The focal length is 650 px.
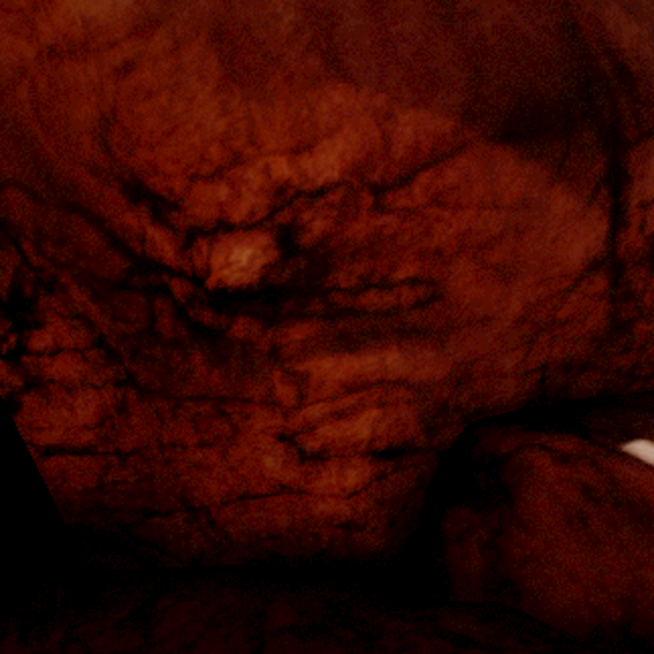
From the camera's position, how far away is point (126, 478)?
21.5 feet

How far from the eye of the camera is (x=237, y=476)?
642cm

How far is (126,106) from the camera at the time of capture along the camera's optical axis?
505 centimetres

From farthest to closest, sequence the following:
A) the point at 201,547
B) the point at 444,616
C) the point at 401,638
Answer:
the point at 201,547 > the point at 444,616 > the point at 401,638

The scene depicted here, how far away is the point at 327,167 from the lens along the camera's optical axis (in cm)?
525

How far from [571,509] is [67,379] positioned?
4.91m

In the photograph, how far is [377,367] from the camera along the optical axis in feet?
18.9

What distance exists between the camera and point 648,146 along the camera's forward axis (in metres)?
6.28

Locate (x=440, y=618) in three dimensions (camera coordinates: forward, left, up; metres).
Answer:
(5.46, -0.98, -2.56)

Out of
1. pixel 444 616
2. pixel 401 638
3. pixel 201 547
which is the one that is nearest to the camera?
pixel 401 638

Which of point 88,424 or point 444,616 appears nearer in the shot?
point 444,616

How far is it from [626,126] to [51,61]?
4.78m

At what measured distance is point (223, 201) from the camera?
528 centimetres

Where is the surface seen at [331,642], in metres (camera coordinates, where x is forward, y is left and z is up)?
(5.02, -0.02, -2.59)

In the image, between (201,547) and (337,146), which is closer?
(337,146)

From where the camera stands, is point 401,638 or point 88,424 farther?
point 88,424

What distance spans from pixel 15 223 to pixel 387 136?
11.1 ft

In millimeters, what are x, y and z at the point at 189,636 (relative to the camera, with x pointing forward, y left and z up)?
(5427, 1246, -2790)

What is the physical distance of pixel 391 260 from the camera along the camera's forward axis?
5.49 meters

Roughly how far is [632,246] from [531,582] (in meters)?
3.37

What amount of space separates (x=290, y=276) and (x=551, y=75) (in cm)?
271

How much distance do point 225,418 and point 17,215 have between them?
2.66 metres

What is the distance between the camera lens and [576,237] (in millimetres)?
6288
